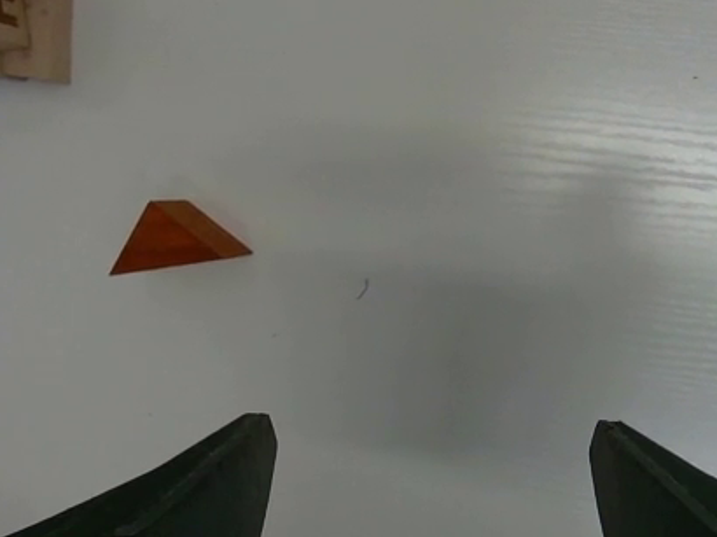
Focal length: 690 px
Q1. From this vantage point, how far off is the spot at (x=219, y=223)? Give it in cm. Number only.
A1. 33.5

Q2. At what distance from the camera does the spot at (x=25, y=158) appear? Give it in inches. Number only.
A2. 14.5

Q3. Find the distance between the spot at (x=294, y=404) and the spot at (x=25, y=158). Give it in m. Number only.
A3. 0.183

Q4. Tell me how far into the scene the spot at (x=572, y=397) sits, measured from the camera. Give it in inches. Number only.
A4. 11.3

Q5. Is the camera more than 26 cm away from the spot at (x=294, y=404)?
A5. yes

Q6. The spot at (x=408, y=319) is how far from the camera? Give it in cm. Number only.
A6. 30.9

